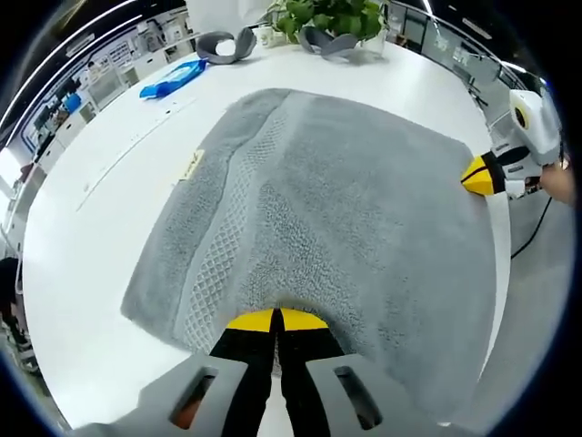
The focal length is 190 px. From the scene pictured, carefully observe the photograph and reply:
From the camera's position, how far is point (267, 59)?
0.36 meters

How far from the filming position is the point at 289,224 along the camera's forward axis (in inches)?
5.46

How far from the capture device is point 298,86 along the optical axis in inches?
10.38

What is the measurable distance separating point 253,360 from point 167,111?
1.248 ft

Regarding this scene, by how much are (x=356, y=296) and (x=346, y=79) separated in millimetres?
374

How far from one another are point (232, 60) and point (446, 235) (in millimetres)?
547

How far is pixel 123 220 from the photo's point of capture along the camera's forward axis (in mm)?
160

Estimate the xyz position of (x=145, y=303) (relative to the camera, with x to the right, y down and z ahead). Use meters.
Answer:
(-0.114, 0.067, 0.118)

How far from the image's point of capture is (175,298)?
120mm

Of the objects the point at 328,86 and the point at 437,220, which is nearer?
the point at 437,220

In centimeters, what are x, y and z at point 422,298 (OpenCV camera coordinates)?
(10.4, 5.8, 11.0)

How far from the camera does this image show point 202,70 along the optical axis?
0.35m

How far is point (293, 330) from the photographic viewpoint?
78 millimetres

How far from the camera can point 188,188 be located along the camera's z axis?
0.543ft

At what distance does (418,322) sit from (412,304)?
17 mm

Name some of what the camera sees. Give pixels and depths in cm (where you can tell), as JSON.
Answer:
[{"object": "blue pack", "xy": [173, 76], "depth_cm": 31.0}, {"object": "potted plant", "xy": [332, 15]}, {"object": "small label", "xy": [192, 166], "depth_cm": 18.1}, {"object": "white table", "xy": [100, 191]}, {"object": "grey towel", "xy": [336, 209], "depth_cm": 14.5}]

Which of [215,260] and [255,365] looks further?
[215,260]
